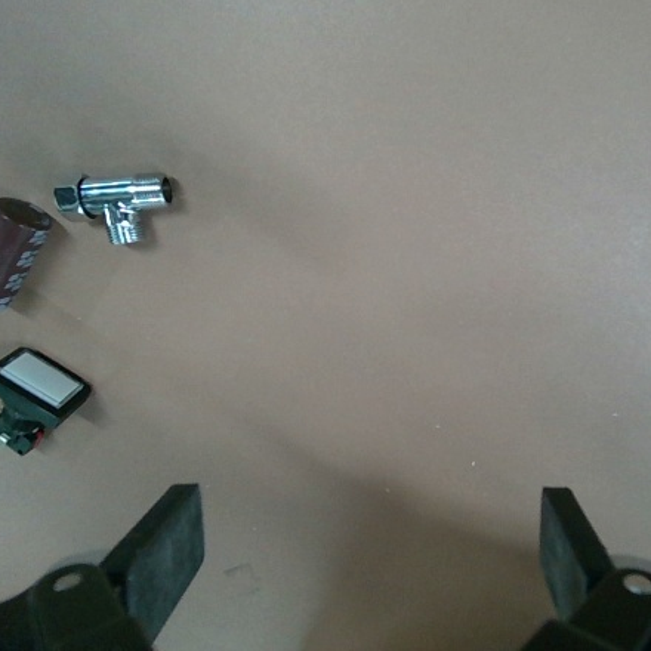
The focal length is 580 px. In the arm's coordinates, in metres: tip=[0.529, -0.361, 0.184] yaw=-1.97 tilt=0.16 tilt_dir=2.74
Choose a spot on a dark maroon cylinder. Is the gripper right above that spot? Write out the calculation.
Dark maroon cylinder: pixel (15, 225)
Going straight down, the gripper lands at: (389, 326)
Error right in the picture ≈ -0.201 m
Error up in the picture ≈ 0.069 m
Picture right, in the arm's axes = (cos(yaw), sin(yaw)) = (cos(-1.97), sin(-1.97)) = (-0.389, -0.921)
Picture up, in the arm's axes = (-sin(yaw), cos(yaw)) = (0.921, -0.389)
Move = error right × picture right + error up × picture up = -0.201 × (-0.389, -0.921) + 0.069 × (0.921, -0.389) = (0.142, 0.158) m
New position = tip + move = (0.529, -0.361) + (0.142, 0.158) = (0.671, -0.203) m
Length of the move = √(0.142² + 0.158²) = 0.212 m
Lined up (within 0.02 m)? 0.212 ≥ 0.02, so no
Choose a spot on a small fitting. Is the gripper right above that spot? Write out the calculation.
Small fitting: pixel (117, 198)
Going straight down, the gripper lands at: (389, 326)
Error right in the picture ≈ -0.146 m
Error up in the picture ≈ 0.082 m
Picture right, in the arm's axes = (cos(yaw), sin(yaw)) = (cos(-1.97), sin(-1.97)) = (-0.389, -0.921)
Picture up, in the arm's axes = (-sin(yaw), cos(yaw)) = (0.921, -0.389)
Move = error right × picture right + error up × picture up = -0.146 × (-0.389, -0.921) + 0.082 × (0.921, -0.389) = (0.132, 0.103) m
New position = tip + move = (0.529, -0.361) + (0.132, 0.103) = (0.661, -0.258) m
Length of the move = √(0.132² + 0.103²) = 0.167 m
Lined up (within 0.02 m)? 0.167 ≥ 0.02, so no
